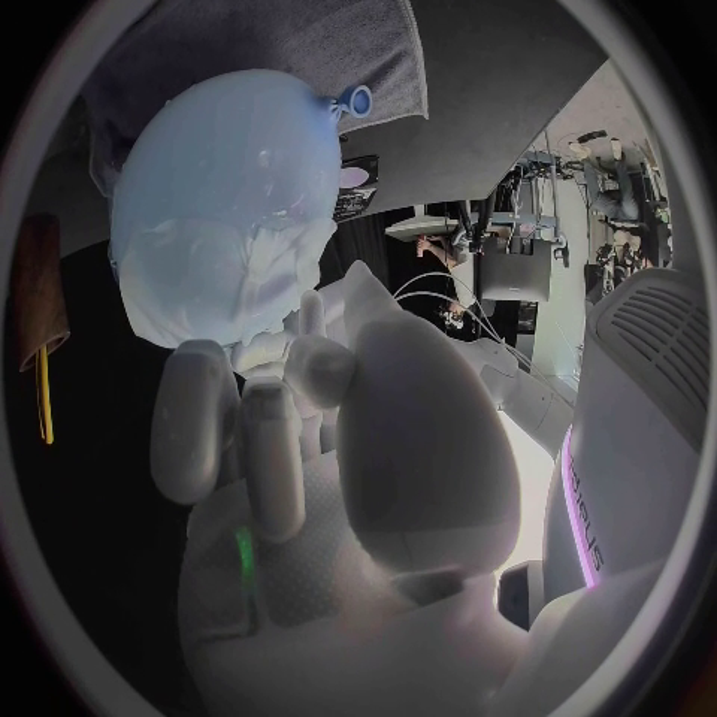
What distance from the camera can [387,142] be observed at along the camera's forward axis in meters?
0.223

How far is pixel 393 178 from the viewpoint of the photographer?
13.84 inches

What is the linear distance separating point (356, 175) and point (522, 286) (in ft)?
4.193

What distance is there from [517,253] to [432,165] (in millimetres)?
1146

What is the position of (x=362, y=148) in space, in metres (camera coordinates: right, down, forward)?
(0.014, -0.244, 0.233)

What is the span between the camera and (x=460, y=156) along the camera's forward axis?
0.804 ft

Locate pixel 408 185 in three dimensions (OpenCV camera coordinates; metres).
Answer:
(0.129, -0.319, 0.392)

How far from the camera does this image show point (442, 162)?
0.901ft

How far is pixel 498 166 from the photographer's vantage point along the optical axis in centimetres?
25.3

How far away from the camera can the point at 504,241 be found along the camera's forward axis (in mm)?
992

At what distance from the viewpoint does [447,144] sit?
8.57 inches

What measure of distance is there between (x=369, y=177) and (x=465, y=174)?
0.664 feet

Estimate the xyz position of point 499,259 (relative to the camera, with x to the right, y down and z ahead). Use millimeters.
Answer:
(946, -509, 1035)

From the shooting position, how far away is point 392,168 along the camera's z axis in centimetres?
30.2

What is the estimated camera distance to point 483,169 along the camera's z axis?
279 millimetres

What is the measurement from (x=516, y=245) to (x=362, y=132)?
1.310m
